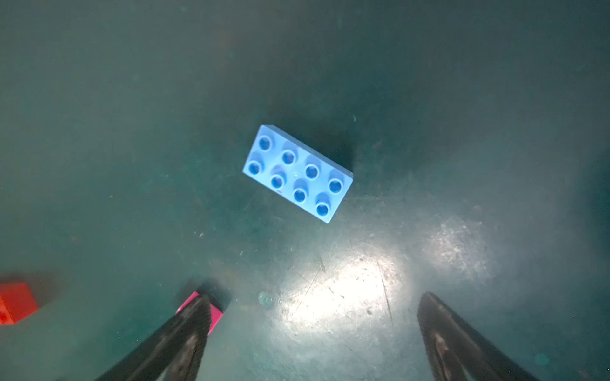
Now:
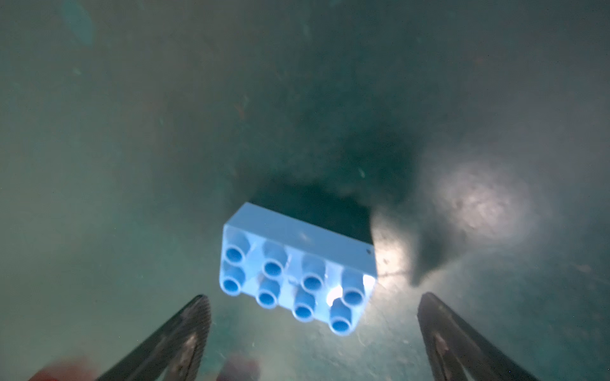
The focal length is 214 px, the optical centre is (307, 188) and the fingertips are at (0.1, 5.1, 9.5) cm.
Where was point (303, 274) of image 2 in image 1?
[306, 166]
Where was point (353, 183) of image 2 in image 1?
[347, 125]
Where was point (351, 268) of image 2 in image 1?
[337, 169]
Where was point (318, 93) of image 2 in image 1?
[338, 61]
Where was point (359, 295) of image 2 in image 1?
[340, 185]
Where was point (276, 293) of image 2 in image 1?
[284, 180]
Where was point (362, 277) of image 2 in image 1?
[343, 175]
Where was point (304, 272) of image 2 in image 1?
[307, 165]
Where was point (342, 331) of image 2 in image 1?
[323, 215]
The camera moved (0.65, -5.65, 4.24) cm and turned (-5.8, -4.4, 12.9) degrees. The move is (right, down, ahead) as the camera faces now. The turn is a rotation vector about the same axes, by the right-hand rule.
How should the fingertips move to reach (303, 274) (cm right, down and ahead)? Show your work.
Match in image 1: (306, 166)
Lens distortion: small
Corrected for the turn = (306, 166) rotated by (5.8, 4.4, -12.9) degrees = (315, 143)
Parallax in y = 143 − 274 = -131 px
Pixels from centre = 143 − 188 = -45 px
Depth = (focal length × move down − pixels from centre × move ahead) ÷ parallax = (214 × (-5.65) − (-45) × 4.24) ÷ (-131) = (-1209.1 − (-190.8)) ÷ (-131) = -1018.3 ÷ (-131) = 7.8 cm
Right of the camera ≈ -0.2 cm
Down from the camera ≈ 2.9 cm
Offset = (right, down, depth) − fingertips = (-0.2, 2.9, 7.8) − (0.1, 5.1, 9.5) = (-0.3, -2.2, -1.7) cm
Between the fingers? no
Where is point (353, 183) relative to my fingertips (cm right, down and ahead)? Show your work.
Match in image 1: (347, 125)
Lens distortion: small
Corrected for the turn = (347, 125) rotated by (5.8, 4.4, -12.9) degrees = (348, 90)
Parallax in y = 90 − 183 = -93 px
Pixels from centre = 90 − 188 = -98 px
Depth = (focal length × move down − pixels from centre × move ahead) ÷ parallax = (214 × (-5.65) − (-98) × 4.24) ÷ (-93) = (-1209.1 − (-415.52)) ÷ (-93) = -793.58 ÷ (-93) = 8.5 cm
Right of the camera = (x − centre x) × depth ÷ focal length = (353 − 307) × 8.5 ÷ 214 = 1.8 cm
Down from the camera = (y − centre y) × depth ÷ focal length = (183 − 188) × 8.5 ÷ 214 = -0.2 cm
Offset = (right, down, depth) − fingertips = (1.8, -0.2, 8.5) − (0.1, 5.1, 9.5) = (1.7, -5.3, -1.0) cm
Between the fingers? no
